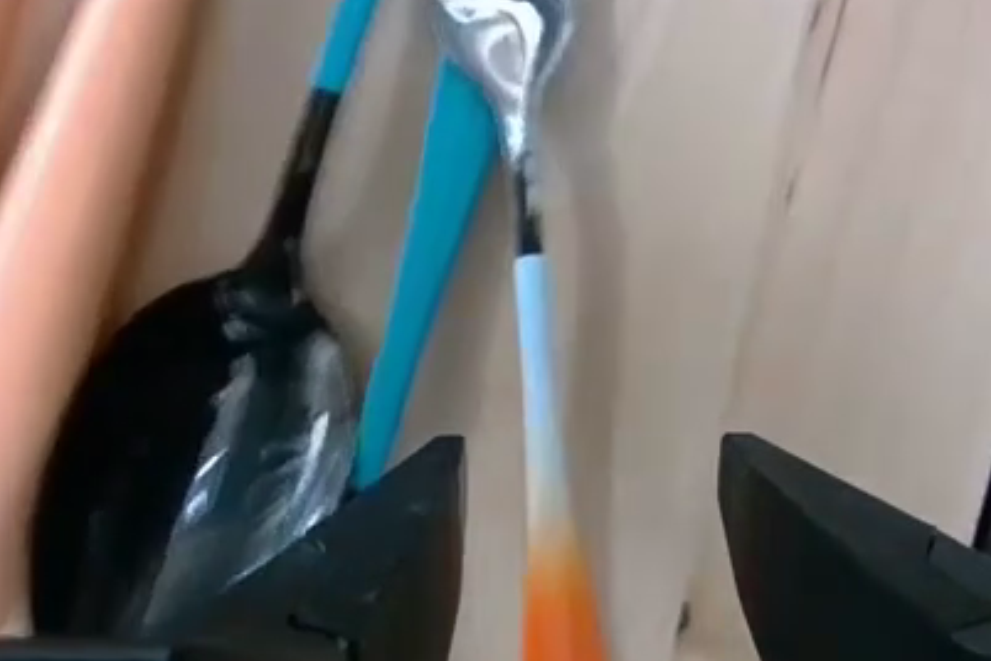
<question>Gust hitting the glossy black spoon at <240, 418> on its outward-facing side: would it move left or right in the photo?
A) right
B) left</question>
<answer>A) right</answer>
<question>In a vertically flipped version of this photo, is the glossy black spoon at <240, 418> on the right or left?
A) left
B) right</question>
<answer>A) left</answer>
